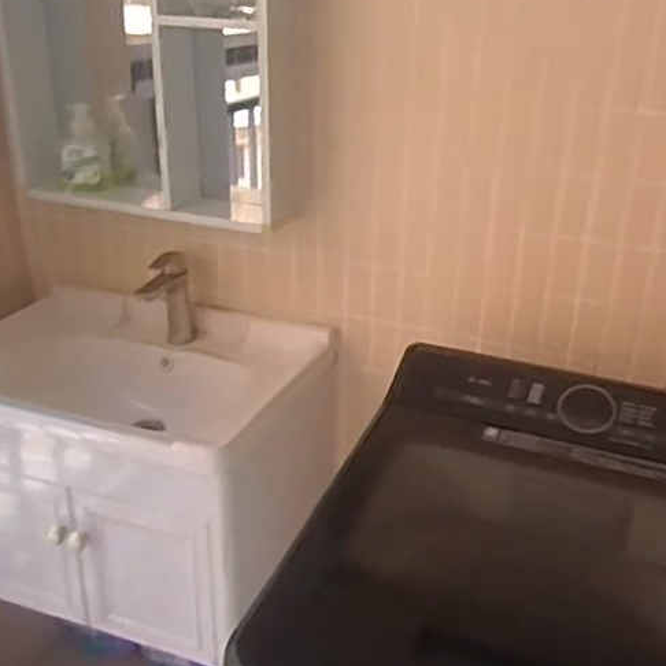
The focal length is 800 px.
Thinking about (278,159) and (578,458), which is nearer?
(578,458)

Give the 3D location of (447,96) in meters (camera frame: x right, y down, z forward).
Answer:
(0.177, -0.362, 1.212)

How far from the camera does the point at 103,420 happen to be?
150.4cm

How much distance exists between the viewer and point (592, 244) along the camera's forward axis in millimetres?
1210

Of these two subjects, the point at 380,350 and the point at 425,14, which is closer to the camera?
the point at 425,14

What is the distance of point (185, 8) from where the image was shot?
48.20 inches

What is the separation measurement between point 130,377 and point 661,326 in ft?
3.086

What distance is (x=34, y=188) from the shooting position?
60.70 inches

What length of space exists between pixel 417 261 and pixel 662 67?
48.1 cm

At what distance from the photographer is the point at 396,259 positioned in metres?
1.362

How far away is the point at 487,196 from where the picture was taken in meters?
1.255

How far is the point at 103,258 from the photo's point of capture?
1.599 metres

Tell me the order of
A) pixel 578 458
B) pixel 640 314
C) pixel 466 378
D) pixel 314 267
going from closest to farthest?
pixel 578 458
pixel 466 378
pixel 640 314
pixel 314 267

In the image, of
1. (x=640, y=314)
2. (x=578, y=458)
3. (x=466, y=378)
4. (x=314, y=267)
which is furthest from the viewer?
(x=314, y=267)

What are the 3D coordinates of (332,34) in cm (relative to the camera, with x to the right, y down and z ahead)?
(0.1, -46.4, 124.4)

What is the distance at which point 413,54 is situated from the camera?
3.986 ft

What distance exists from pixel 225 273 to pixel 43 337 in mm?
377

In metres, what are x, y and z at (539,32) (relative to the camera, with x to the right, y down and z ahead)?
(0.297, -0.432, 1.127)

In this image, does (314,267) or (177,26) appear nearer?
(177,26)

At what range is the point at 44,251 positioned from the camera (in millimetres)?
1692

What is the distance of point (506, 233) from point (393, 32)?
14.02 inches

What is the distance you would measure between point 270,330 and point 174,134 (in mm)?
386

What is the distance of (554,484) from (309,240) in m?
0.618
